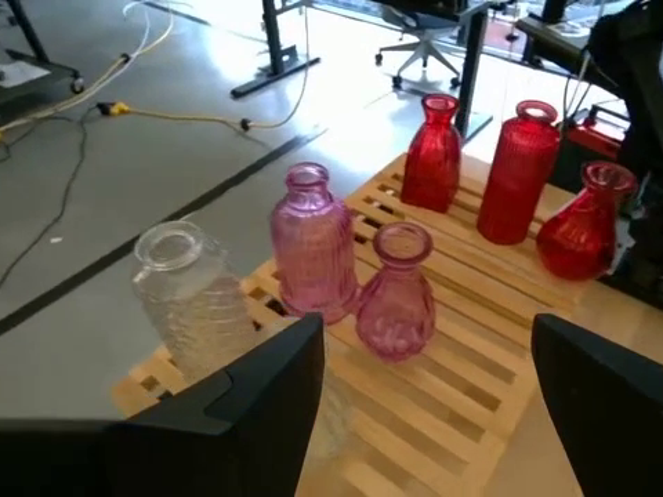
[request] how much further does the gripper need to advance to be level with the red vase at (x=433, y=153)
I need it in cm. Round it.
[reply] 35 centimeters
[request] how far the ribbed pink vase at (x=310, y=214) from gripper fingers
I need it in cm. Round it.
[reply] 21 centimeters
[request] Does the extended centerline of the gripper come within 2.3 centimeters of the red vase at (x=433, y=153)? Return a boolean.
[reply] false
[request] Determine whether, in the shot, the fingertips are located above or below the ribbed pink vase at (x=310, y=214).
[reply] below
